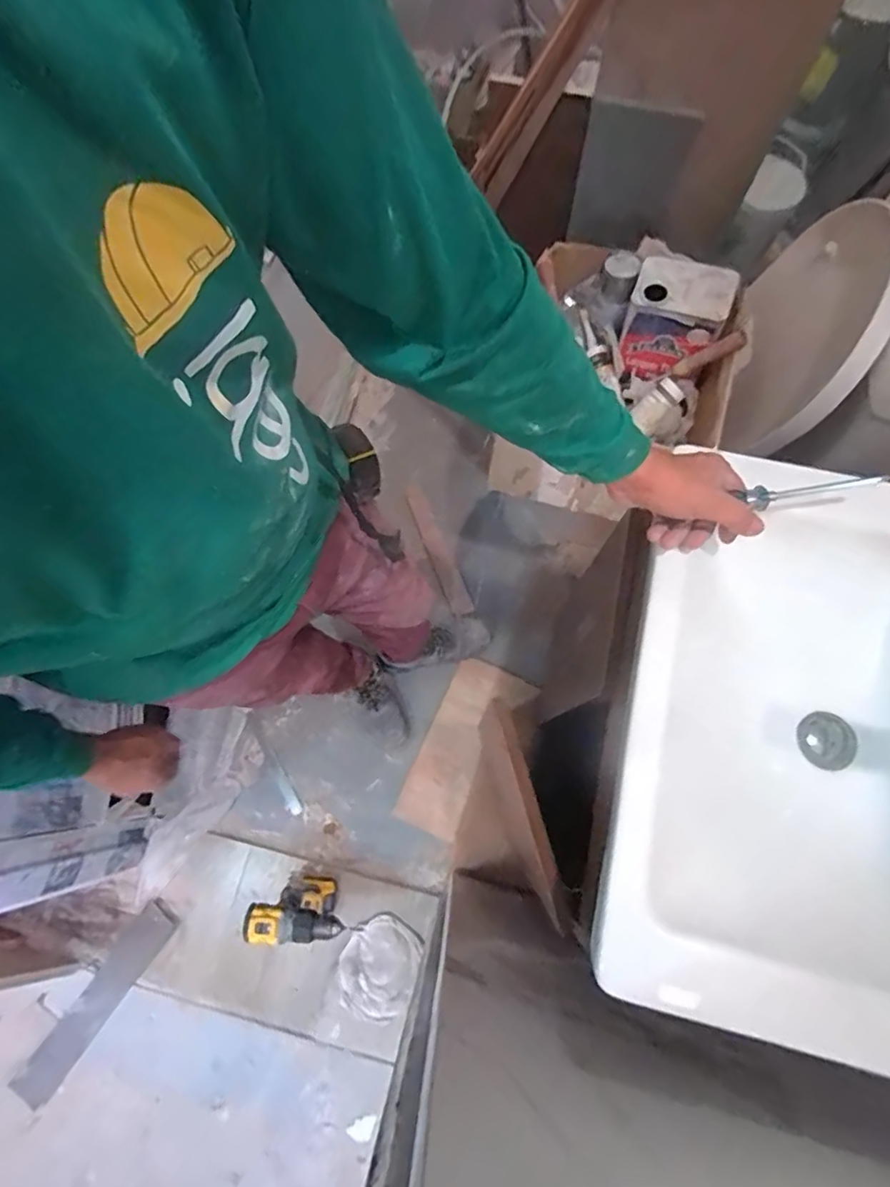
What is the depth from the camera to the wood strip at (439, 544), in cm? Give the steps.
Opposite edges: (412, 486), (464, 615)
Physical size across the view ≈ 37.7 cm
Size in the image = √((464 - 412)² + (615 - 486)²) = 139 px
Focal length ≈ 540 px
Depth = focal length · physical size / size in the image = 540 · 37.7 / 139 = 146.5 cm
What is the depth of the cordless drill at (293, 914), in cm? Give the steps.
Opposite edges: (242, 927), (345, 928)
Physical size across the view ≈ 21.0 cm
Size in the image = √((345 - 242)² + (928 - 927)²) = 103 px
Depth = focal length · physical size / size in the image = 540 · 21.0 / 103 = 110.1 cm
